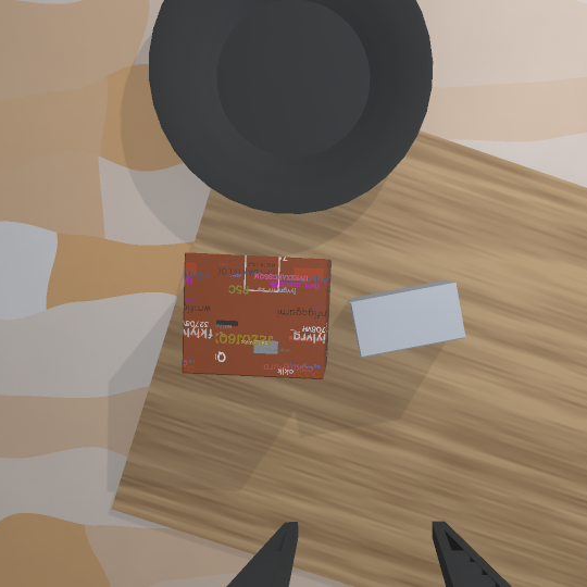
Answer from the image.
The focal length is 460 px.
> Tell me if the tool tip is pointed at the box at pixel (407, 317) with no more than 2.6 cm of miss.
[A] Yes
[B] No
[B]
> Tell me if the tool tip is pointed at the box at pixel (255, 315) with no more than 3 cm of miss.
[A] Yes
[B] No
[B]
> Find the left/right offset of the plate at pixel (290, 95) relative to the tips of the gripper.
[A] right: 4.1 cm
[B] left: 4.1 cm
[B]
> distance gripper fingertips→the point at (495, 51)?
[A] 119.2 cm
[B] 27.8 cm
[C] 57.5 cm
[B]
